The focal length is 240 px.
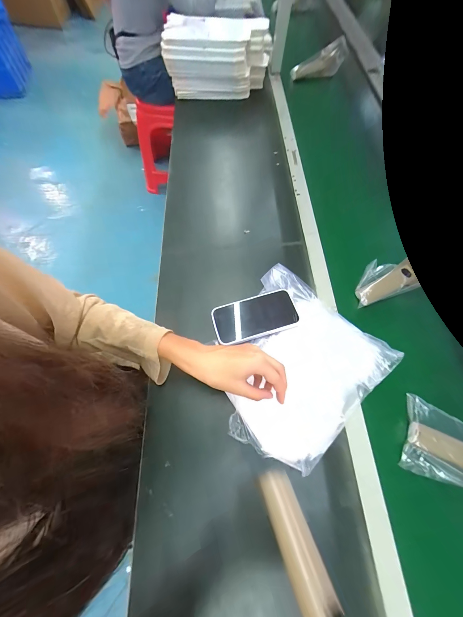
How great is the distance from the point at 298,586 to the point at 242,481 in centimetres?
28.4

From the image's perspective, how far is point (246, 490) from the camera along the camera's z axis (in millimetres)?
429

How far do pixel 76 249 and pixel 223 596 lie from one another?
1.980 meters

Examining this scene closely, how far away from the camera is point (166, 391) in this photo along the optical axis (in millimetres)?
504

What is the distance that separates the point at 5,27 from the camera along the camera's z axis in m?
1.389

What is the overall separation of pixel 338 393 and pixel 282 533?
23.0 cm

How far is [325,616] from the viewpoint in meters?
0.164

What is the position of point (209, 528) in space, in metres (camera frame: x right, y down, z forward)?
(-0.036, 0.361, 0.397)

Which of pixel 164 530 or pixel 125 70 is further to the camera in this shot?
pixel 125 70

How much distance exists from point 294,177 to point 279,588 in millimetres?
744

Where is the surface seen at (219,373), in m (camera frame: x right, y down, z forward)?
(-0.016, 0.082, 0.306)

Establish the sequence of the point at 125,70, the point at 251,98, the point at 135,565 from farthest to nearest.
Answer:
1. the point at 125,70
2. the point at 251,98
3. the point at 135,565

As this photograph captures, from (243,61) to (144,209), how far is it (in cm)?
112.7

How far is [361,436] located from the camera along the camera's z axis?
1.166ft

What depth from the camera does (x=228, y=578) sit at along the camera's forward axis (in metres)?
0.345

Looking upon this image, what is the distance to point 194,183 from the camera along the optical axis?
69.5 cm

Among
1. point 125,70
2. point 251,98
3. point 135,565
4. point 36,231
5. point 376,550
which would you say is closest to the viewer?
point 376,550

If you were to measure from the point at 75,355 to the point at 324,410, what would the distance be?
35.3 cm

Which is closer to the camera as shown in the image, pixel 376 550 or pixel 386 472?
pixel 376 550

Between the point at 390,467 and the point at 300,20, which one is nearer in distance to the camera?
the point at 390,467

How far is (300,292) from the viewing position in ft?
1.505

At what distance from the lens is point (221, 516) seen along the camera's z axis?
0.407m

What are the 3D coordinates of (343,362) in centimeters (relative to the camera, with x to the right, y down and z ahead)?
(18.4, 8.9, 40.0)
